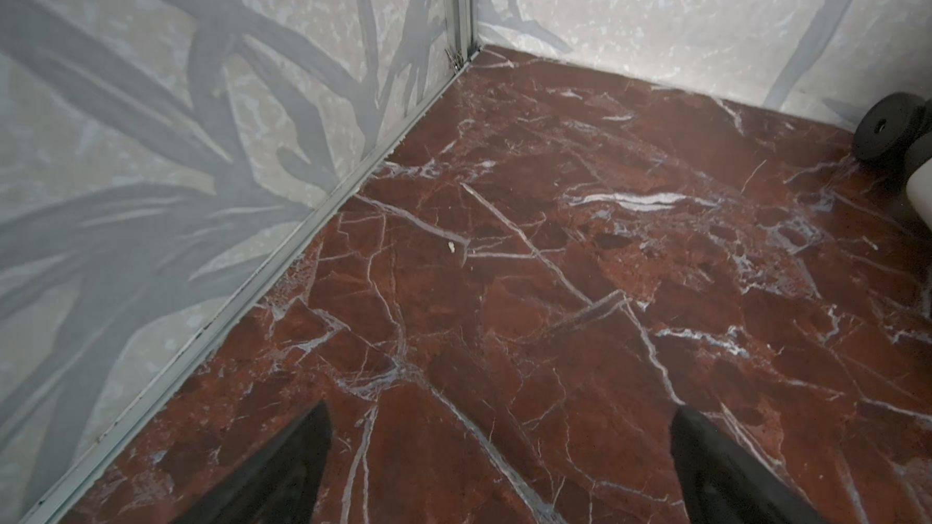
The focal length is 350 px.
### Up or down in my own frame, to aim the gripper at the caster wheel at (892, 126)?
up

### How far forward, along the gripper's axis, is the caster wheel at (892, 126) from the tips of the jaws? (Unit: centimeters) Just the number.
24.3

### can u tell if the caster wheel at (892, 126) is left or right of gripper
right

